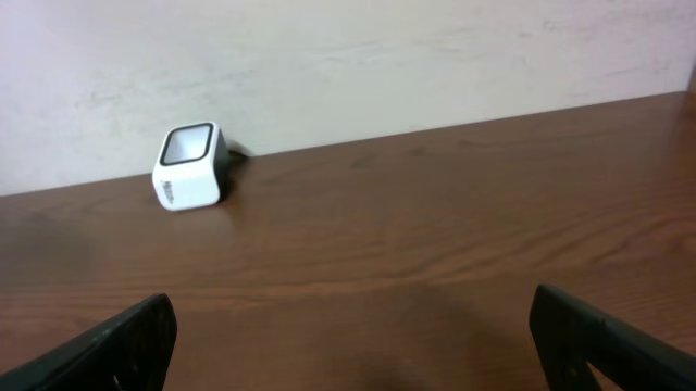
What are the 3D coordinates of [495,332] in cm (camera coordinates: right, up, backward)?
(11.2, -10.4, -26.2)

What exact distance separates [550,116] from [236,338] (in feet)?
1.81

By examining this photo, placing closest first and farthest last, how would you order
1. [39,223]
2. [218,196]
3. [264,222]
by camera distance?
[264,222] < [218,196] < [39,223]

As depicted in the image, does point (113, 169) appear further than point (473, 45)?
Yes

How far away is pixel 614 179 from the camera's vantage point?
398 mm

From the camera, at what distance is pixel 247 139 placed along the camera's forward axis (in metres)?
0.60

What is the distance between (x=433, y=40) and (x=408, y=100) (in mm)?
94

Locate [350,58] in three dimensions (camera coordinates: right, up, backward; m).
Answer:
(0.009, 0.205, -0.532)

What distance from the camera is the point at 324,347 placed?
277 mm

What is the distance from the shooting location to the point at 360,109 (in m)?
0.57

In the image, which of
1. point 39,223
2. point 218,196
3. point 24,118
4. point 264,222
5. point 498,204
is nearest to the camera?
point 498,204

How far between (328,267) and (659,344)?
0.993ft

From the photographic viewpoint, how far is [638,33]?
20.08 inches

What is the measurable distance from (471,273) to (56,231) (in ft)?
1.86

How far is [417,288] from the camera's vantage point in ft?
1.02

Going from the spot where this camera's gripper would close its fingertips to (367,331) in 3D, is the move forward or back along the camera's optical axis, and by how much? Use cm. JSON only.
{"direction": "forward", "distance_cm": 18.8}

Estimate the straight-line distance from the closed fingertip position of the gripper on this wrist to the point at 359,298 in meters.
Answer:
0.23

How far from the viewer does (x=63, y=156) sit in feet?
2.04

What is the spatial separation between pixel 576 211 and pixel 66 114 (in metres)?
0.75

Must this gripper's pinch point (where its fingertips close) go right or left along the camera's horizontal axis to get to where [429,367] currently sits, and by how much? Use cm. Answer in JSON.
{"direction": "right", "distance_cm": 6.0}

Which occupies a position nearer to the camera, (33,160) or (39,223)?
(39,223)

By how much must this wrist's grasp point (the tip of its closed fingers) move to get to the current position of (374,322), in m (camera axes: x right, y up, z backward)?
(0.024, -0.070, -0.194)

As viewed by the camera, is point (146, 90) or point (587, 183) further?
point (146, 90)

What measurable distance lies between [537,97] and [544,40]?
0.09 m

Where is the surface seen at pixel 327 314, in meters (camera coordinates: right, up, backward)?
(-0.015, -0.104, -0.304)

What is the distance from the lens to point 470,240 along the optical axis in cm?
35.1

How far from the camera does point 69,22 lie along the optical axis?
510 millimetres
